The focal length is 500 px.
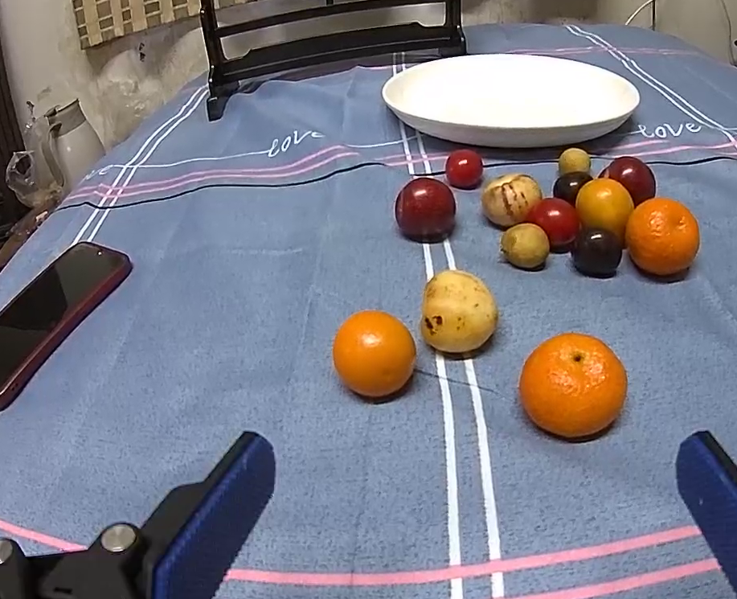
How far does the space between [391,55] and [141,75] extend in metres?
0.953

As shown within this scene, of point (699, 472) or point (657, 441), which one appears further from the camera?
point (657, 441)

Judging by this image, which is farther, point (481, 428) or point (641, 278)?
point (641, 278)

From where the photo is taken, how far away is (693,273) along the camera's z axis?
245mm

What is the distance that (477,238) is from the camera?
1.008 ft

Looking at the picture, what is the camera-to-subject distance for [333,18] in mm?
1168

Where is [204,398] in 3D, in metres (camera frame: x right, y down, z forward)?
(-0.084, 0.049, 0.237)

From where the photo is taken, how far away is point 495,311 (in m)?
0.223

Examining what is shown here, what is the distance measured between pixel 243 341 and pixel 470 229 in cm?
15.9

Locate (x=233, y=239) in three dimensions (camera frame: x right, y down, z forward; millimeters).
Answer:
(-99, -43, 347)

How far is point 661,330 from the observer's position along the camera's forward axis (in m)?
0.217

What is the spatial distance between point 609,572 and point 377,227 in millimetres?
254

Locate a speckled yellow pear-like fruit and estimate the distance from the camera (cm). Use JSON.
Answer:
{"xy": [458, 312], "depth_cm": 21.8}

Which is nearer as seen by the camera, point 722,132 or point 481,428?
point 481,428

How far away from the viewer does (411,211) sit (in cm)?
29.7

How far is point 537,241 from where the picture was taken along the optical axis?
0.264 m

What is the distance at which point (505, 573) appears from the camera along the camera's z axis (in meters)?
0.139

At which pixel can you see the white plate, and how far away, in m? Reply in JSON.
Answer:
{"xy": [510, 101], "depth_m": 0.473}
